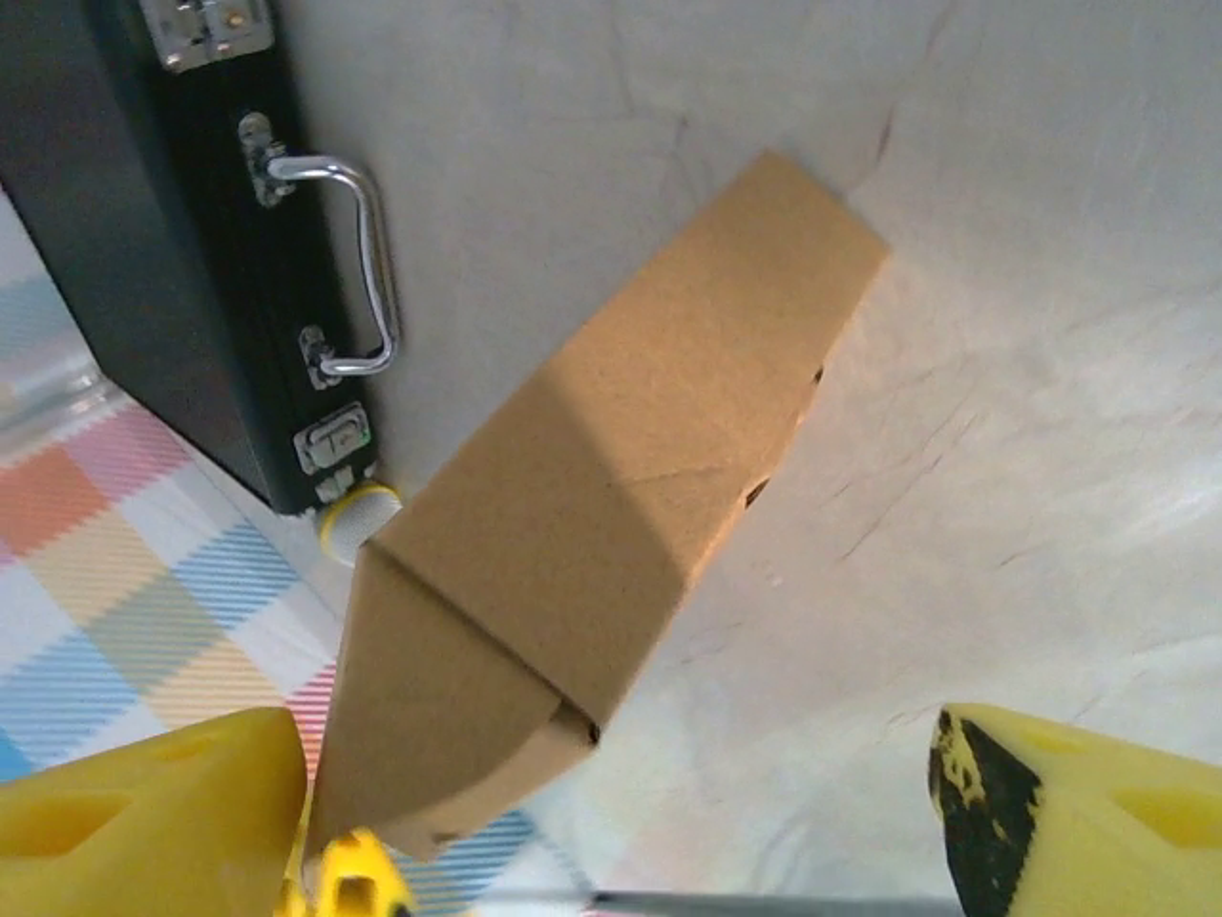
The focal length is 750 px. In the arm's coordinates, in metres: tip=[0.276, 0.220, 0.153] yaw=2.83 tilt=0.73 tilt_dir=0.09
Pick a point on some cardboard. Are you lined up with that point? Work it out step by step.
Cardboard: at (510, 606)
Going straight down, the gripper lands at: (994, 300)
Offset right in the picture: about -0.021 m
Offset up in the picture: about 0.005 m (measured parallel to the ground, though from here the point appears below the landing spot)
Picture right, in the arm's axes = (cos(yaw), sin(yaw)) = (cos(2.83), sin(2.83)) = (-0.952, 0.307)
Picture up, in the arm's axes = (-sin(yaw), cos(yaw)) = (-0.307, -0.952)
Move = offset right * picture right + offset up * picture up = -0.021 * (-0.952, 0.307) + 0.005 * (-0.307, -0.952) = (0.018, -0.011) m
Goal = tip + move = (0.276, 0.220) + (0.018, -0.011) = (0.294, 0.209) m
Distance to move = sqrt(0.018^2 + (-0.011)^2) = 0.021 m
Lined up (within 0.02 m)? 0.021 >= 0.02, so no
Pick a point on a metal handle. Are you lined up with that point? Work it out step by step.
Metal handle: at (281, 167)
Going straight down, the gripper lands at: (994, 300)
Offset right in the picture: about -0.245 m
Offset up in the picture: about -0.013 m (measured parallel to the ground, though from here the point appears above the landing spot)
Picture right, in the arm's axes = (cos(yaw), sin(yaw)) = (cos(2.83), sin(2.83)) = (-0.952, 0.307)
Picture up, in the arm's axes = (-sin(yaw), cos(yaw)) = (-0.307, -0.952)
Move = offset right * picture right + offset up * picture up = -0.245 * (-0.952, 0.307) + (-0.013) * (-0.307, -0.952) = (0.237, -0.063) m
Goal = tip + move = (0.276, 0.220) + (0.237, -0.063) = (0.513, 0.157) m
Distance to move = sqrt(0.237^2 + (-0.063)^2) = 0.245 m
Lined up (within 0.02 m)? 0.245 >= 0.02, so no
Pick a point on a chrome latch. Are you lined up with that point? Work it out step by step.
Chrome latch: at (197, 33)
Going straight down, the gripper lands at: (994, 300)
Offset right in the picture: about -0.252 m
Offset up in the picture: about 0.033 m
Picture right, in the arm's axes = (cos(yaw), sin(yaw)) = (cos(2.83), sin(2.83)) = (-0.952, 0.307)
Picture up, in the arm's axes = (-sin(yaw), cos(yaw)) = (-0.307, -0.952)
Move = offset right * picture right + offset up * picture up = -0.252 * (-0.952, 0.307) + 0.033 * (-0.307, -0.952) = (0.230, -0.109) m
Goal = tip + move = (0.276, 0.220) + (0.230, -0.109) = (0.506, 0.111) m
Distance to move = sqrt(0.230^2 + (-0.109)^2) = 0.255 m
Lined up (within 0.02 m)? 0.255 >= 0.02, so no
